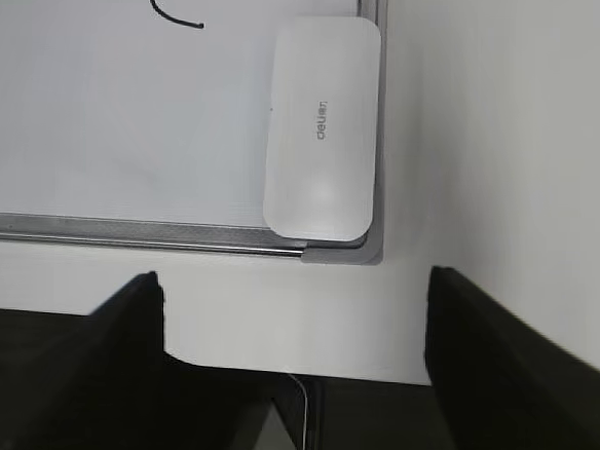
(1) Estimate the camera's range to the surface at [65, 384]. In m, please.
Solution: 0.076
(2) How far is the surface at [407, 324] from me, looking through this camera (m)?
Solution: 0.308
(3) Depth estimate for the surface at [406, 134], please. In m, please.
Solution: 0.317
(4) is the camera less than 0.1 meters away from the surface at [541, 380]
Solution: Yes
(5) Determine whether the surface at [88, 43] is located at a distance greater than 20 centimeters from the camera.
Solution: Yes
